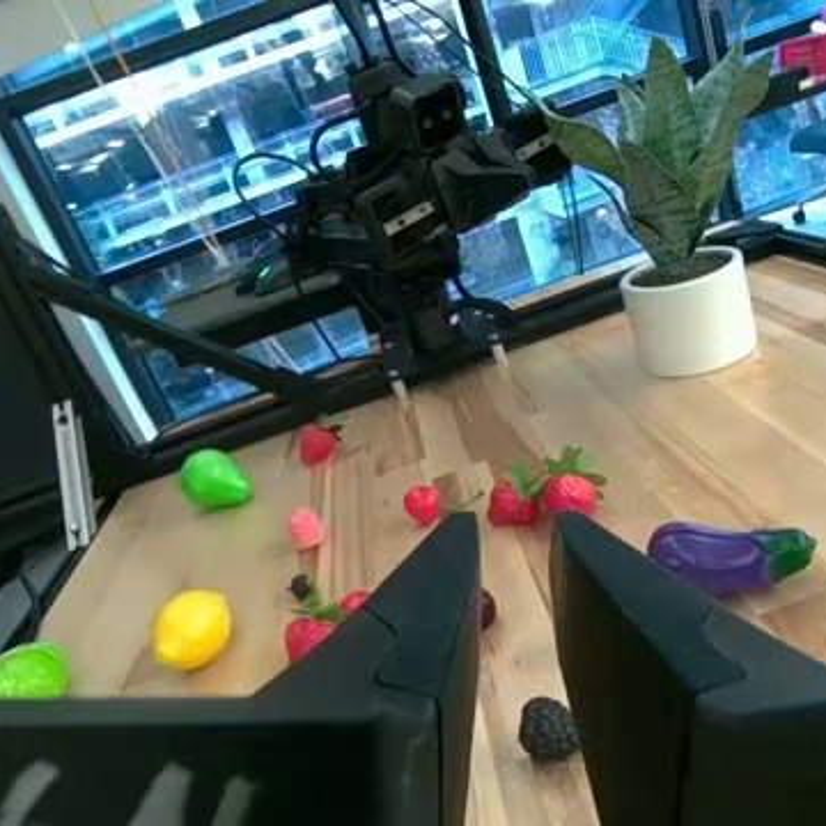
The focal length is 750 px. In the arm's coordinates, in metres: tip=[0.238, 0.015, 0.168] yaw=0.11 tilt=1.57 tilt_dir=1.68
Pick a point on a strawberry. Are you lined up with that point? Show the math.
Strawberry: pixel (512, 496)
Going straight down, the gripper lands: below the image
Error right in the image ≈ -0.024 m
Error up in the image ≈ 0.319 m
Image right, in the arm's axes = (cos(yaw), sin(yaw)) = (cos(0.11), sin(0.11)) = (0.994, 0.110)
Image up, in the arm's axes = (-sin(yaw), cos(yaw)) = (-0.110, 0.994)
Move = error right · image right + error up · image up = -0.024 · (0.994, 0.110) + 0.319 · (-0.110, 0.994) = (-0.059, 0.314) m
New position = tip + move = (0.238, 0.015) + (-0.059, 0.314) = (0.179, 0.329) m
Length of the move = √((-0.059)² + 0.314²) = 0.319 m
Lined up (within 0.02 m)? 0.319 ≥ 0.02, so no
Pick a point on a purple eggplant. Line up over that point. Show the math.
Purple eggplant: pixel (730, 563)
Going straight down, the gripper lands: below the image
Error right in the image ≈ 0.069 m
Error up in the image ≈ 0.195 m
Image right, in the arm's axes = (cos(yaw), sin(yaw)) = (cos(0.11), sin(0.11)) = (0.994, 0.110)
Image up, in the arm's axes = (-sin(yaw), cos(yaw)) = (-0.110, 0.994)
Move = error right · image right + error up · image up = 0.069 · (0.994, 0.110) + 0.195 · (-0.110, 0.994) = (0.047, 0.201) m
New position = tip + move = (0.238, 0.015) + (0.047, 0.201) = (0.285, 0.216) m
Length of the move = √(0.047² + 0.201²) = 0.206 m
Already lined up (within 0.02 m)? 0.206 ≥ 0.02, so no
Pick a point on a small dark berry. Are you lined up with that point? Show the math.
Small dark berry: pixel (547, 723)
Going straight down, the gripper lands: below the image
Error right in the image ≈ -0.027 m
Error up in the image ≈ 0.141 m
Image right, in the arm's axes = (cos(yaw), sin(yaw)) = (cos(0.11), sin(0.11)) = (0.994, 0.110)
Image up, in the arm's axes = (-sin(yaw), cos(yaw)) = (-0.110, 0.994)
Move = error right · image right + error up · image up = -0.027 · (0.994, 0.110) + 0.141 · (-0.110, 0.994) = (-0.042, 0.137) m
New position = tip + move = (0.238, 0.015) + (-0.042, 0.137) = (0.196, 0.152) m
Length of the move = √((-0.042)² + 0.137²) = 0.143 m
Lined up (within 0.02 m)? 0.143 ≥ 0.02, so no
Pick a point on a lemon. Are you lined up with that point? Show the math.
Lemon: pixel (196, 622)
Going straight down, the gripper lands: below the image
Error right in the image ≈ -0.212 m
Error up in the image ≈ 0.257 m
Image right, in the arm's axes = (cos(yaw), sin(yaw)) = (cos(0.11), sin(0.11)) = (0.994, 0.110)
Image up, in the arm's axes = (-sin(yaw), cos(yaw)) = (-0.110, 0.994)
Move = error right · image right + error up · image up = -0.212 · (0.994, 0.110) + 0.257 · (-0.110, 0.994) = (-0.239, 0.232) m
New position = tip + move = (0.238, 0.015) + (-0.239, 0.232) = (-0.001, 0.247) m
Length of the move = √((-0.239)² + 0.232²) = 0.333 m
Lined up (within 0.02 m)? 0.333 ≥ 0.02, so no
